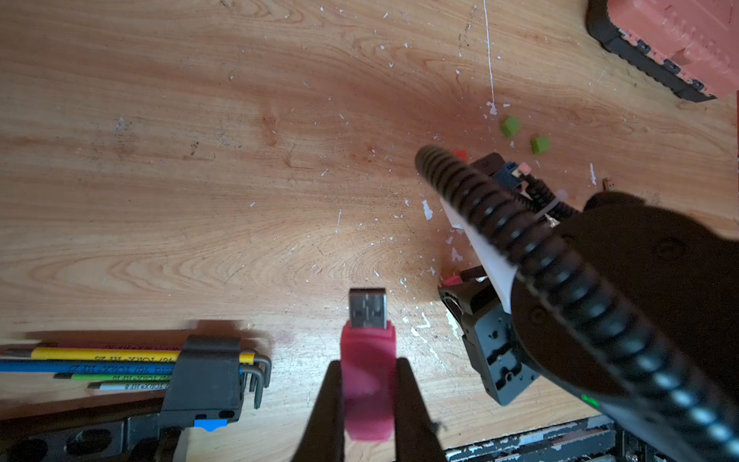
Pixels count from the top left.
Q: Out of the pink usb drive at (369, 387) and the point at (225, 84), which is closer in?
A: The pink usb drive at (369, 387) is nearer the lens.
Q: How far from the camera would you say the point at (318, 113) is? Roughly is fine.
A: Looks like 24 centimeters.
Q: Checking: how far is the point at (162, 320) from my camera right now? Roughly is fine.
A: Approximately 20 centimeters.
